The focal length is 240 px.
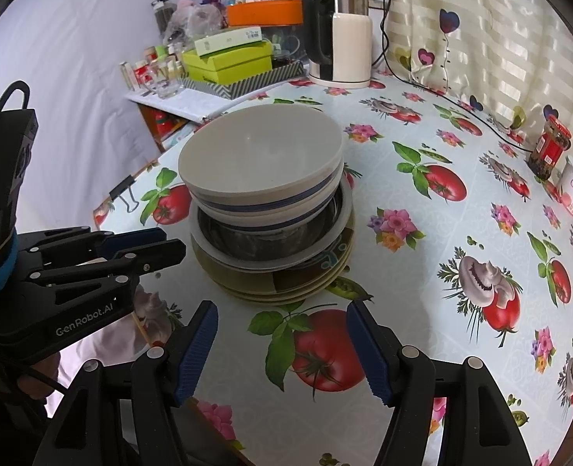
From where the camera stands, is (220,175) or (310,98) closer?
(220,175)

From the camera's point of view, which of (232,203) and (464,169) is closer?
(232,203)

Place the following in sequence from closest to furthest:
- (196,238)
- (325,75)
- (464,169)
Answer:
(196,238), (464,169), (325,75)

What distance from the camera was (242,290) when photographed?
17.2 cm

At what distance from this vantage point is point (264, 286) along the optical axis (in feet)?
0.56

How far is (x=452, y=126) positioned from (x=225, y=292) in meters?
0.48

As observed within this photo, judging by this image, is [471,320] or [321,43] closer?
[471,320]

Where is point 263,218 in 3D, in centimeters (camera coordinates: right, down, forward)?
(-1.3, -0.8, 13.2)

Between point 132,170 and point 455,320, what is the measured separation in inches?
49.92

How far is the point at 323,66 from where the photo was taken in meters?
0.41

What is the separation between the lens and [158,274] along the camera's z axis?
21.9 centimetres

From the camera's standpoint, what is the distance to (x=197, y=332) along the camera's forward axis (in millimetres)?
83

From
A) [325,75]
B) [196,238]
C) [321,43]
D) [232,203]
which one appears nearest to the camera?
[232,203]

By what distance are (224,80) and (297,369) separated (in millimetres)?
551

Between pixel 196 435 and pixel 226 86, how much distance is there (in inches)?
21.73

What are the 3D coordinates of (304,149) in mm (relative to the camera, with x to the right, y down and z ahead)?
(12, -55, 150)

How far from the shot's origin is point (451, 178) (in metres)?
0.26

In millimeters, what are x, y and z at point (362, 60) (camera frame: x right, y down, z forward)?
(163, -368, 391)

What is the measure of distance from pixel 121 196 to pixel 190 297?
22.9 centimetres

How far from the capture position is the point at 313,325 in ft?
0.59

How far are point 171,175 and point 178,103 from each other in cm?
32.2

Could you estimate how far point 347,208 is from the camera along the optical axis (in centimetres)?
16.7

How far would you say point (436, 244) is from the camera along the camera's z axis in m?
0.21
